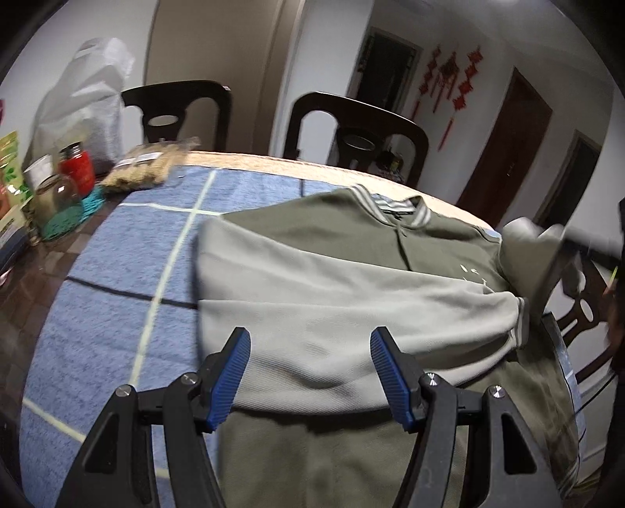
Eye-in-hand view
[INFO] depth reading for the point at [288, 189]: 38.9 cm
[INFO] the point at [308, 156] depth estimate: 186.0 cm
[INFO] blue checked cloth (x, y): [117, 313]
